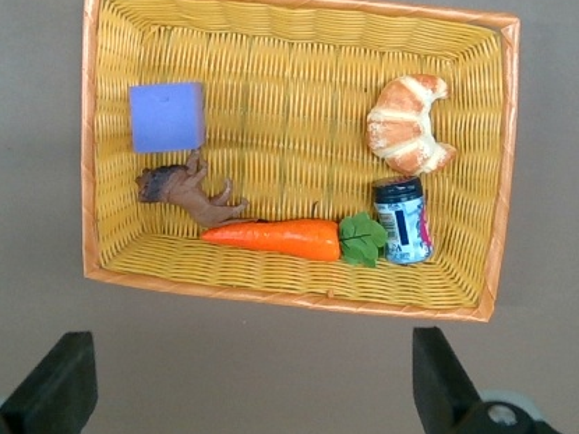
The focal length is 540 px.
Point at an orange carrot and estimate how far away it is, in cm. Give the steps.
Position in the image: (309, 239)
Endpoints: (202, 240), (338, 240)
Apparent size = 338 − 202 = 136 px
Physical size ≈ 13.9 cm
Depth = focal length × physical size ÷ apparent size = 540 × 13.9 ÷ 136 = 55.2 cm
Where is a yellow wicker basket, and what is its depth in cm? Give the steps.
Position in the image: (293, 67)
Endpoints: (82, 133), (511, 168)
Apparent size = √((511 − 82)² + (168 − 133)²) = 430 px
Physical size ≈ 39.8 cm
Depth = focal length × physical size ÷ apparent size = 540 × 39.8 ÷ 430 = 50.0 cm
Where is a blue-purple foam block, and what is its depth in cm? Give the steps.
Position in the image: (166, 110)
Endpoints: (131, 120), (202, 115)
Apparent size = √((202 − 131)² + (120 − 115)²) = 71 px
Physical size ≈ 6.6 cm
Depth = focal length × physical size ÷ apparent size = 540 × 6.6 ÷ 71 = 50.2 cm
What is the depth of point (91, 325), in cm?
58.6
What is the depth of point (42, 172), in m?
0.57
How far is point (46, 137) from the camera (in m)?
0.57
